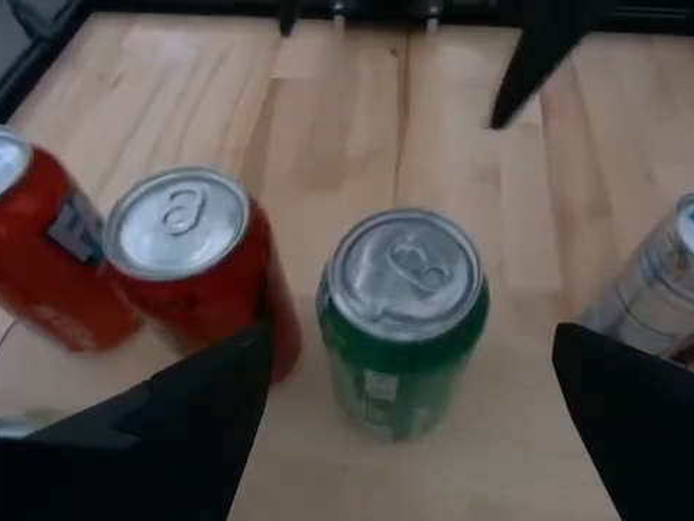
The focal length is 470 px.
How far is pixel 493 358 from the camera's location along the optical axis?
0.890 ft

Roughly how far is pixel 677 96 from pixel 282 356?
18.85 inches

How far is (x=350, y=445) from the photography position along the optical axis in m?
0.248

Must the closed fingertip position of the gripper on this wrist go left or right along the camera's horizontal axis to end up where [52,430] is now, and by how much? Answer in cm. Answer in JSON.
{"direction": "left", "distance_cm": 5.5}

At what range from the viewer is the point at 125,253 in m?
0.174

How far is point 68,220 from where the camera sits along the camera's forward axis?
0.725 feet

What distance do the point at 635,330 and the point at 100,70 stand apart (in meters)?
0.567

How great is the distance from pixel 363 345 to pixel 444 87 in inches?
15.46

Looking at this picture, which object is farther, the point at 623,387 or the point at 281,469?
the point at 281,469

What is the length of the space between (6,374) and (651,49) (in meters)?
0.657

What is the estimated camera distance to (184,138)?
45.6cm

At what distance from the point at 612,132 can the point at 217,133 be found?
1.240ft

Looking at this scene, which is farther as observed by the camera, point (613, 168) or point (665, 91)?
point (665, 91)

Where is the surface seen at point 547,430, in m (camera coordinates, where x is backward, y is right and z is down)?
(-0.246, 0.109, 0.093)

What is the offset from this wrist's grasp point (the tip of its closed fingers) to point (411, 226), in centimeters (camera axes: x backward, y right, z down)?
(-6.3, 0.7, -3.3)

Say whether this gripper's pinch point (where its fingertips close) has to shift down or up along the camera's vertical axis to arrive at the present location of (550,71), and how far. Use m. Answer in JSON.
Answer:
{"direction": "up", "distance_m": 0.086}

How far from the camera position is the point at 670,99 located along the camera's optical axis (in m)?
0.454

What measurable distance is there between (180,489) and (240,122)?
1.440 feet

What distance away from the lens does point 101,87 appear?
507mm

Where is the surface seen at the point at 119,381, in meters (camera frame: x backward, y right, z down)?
(-0.276, -0.130, 0.070)

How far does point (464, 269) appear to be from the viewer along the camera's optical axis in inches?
6.39

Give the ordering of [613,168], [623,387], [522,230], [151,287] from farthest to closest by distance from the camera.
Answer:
[613,168] > [522,230] > [151,287] > [623,387]

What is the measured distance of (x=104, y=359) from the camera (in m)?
0.284

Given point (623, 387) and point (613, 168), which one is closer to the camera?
point (623, 387)

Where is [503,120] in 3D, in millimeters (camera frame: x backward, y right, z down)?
(-167, 57, -51)

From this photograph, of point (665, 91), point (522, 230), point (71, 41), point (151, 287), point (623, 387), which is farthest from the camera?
point (71, 41)

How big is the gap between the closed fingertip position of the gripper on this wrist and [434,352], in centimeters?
5.3
